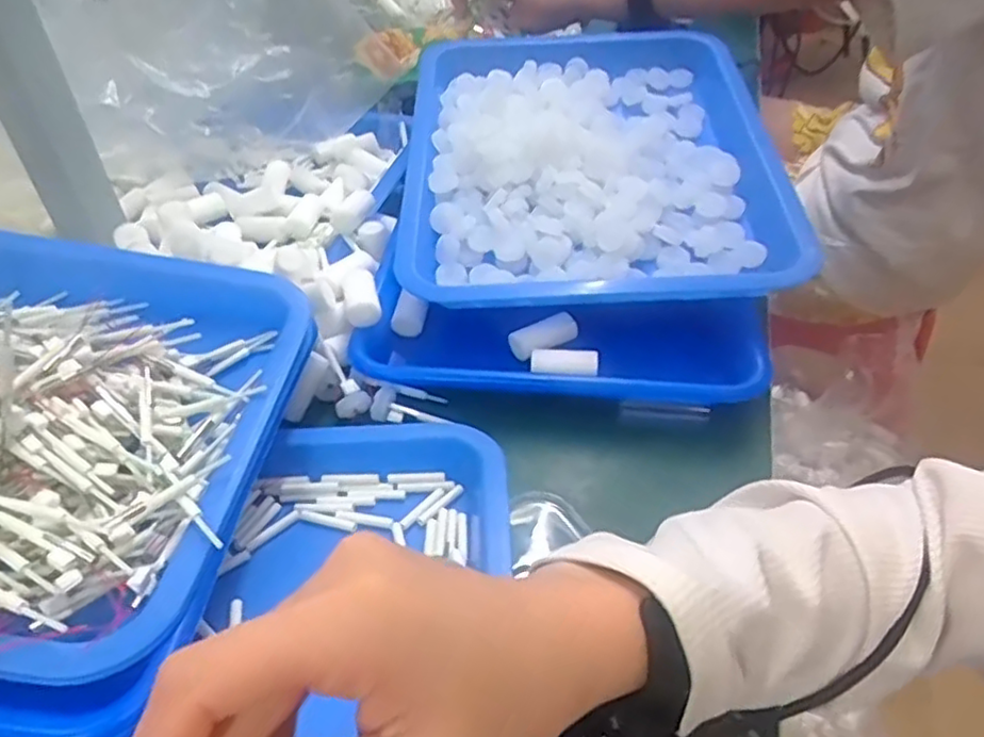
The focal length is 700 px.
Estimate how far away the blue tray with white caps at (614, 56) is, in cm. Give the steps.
Opposite edges: (395, 253), (818, 239)
Real size: about 31.6 cm
Apparent size = sqrt((818 - 395)^2 + (253 - 239)^2) = 423 px
Depth = focal length * real size / apparent size = 700 * 31.6 / 423 = 52.3 cm
